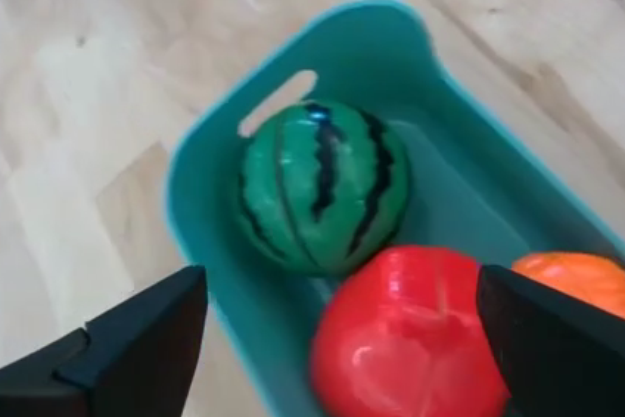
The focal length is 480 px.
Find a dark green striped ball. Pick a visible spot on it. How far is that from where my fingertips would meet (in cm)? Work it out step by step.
Where the fingertips would meet: at (347, 291), depth ≈ 11.0 cm
Dark green striped ball: at (323, 167), depth ≈ 13.7 cm
Ahead = object depth − fingertip depth = 13.7 − 11.0 = 2.7 cm
Right of the fingertips ≈ -0.4 cm
Down from the fingertips ≈ -3.1 cm
Distance = √(ahead² + right² + down²) = √(2.7² + (-0.4)² + (-3.1)²) = 4.1 cm
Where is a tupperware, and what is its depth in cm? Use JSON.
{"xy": [494, 209], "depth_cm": 17.1}
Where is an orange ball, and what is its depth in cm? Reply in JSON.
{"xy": [585, 276], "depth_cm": 12.3}
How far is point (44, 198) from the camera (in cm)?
25.5
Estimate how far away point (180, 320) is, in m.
0.089
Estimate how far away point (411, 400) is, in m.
0.119
